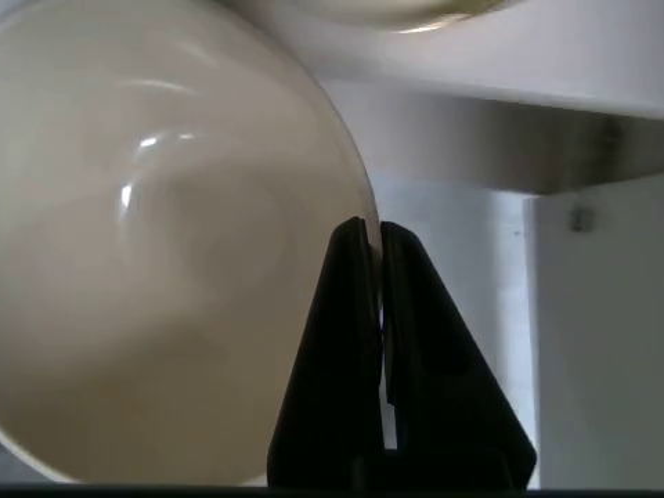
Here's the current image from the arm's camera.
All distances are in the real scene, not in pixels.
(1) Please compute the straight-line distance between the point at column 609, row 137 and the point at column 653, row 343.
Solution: About 178 millimeters
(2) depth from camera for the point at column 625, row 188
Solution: About 354 millimeters
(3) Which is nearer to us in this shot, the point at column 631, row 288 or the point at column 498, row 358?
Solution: The point at column 631, row 288
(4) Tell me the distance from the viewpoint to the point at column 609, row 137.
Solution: About 386 millimeters
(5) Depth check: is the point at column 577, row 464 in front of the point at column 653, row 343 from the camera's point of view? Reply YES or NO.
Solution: NO
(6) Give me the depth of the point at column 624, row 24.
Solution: About 175 millimeters
